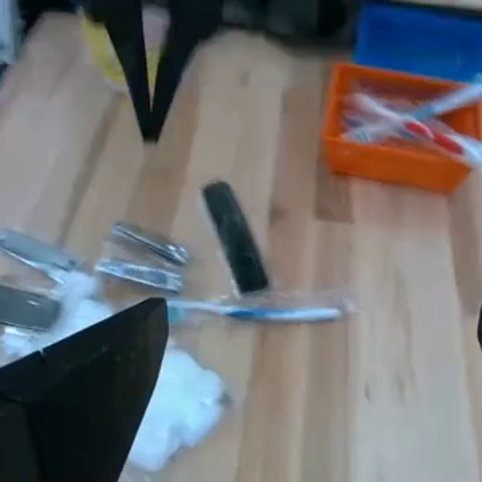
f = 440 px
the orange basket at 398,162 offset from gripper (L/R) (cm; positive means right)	10
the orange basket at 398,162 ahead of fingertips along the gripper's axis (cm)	32
